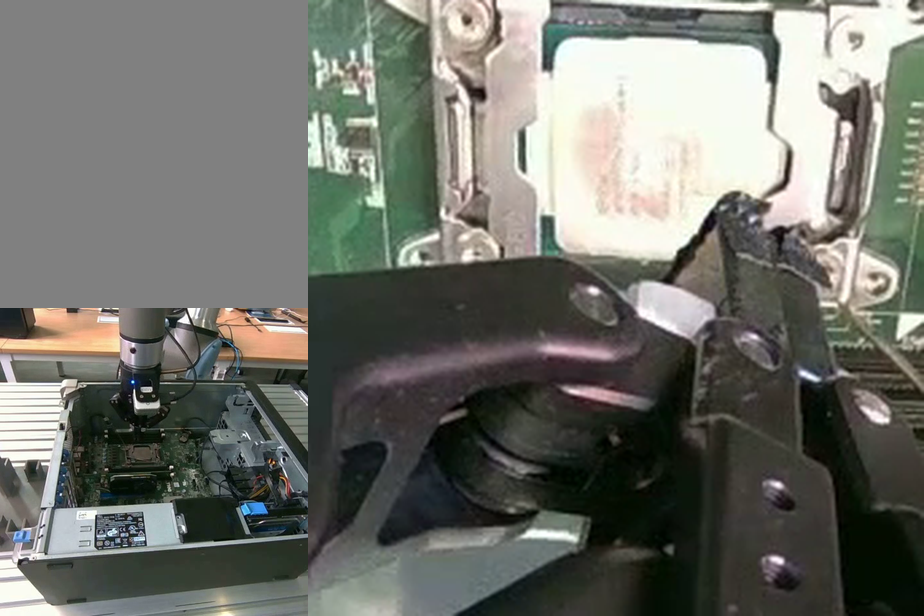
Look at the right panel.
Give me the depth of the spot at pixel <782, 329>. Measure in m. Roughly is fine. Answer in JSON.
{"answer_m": 0.13}
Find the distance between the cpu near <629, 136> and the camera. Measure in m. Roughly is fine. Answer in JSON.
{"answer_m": 0.20}
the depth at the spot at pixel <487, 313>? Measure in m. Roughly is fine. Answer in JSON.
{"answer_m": 0.10}
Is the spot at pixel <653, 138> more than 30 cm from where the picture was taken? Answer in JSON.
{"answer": false}
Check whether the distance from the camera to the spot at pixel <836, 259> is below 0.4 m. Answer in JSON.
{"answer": true}
